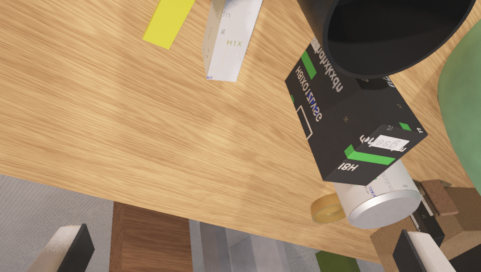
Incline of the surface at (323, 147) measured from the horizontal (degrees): 90
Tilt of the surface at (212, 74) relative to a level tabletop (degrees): 0
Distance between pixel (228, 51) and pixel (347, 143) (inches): 4.1
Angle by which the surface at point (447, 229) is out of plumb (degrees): 0
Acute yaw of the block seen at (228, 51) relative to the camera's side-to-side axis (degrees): 75
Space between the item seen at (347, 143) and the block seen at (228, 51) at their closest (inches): 2.5
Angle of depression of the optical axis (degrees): 39
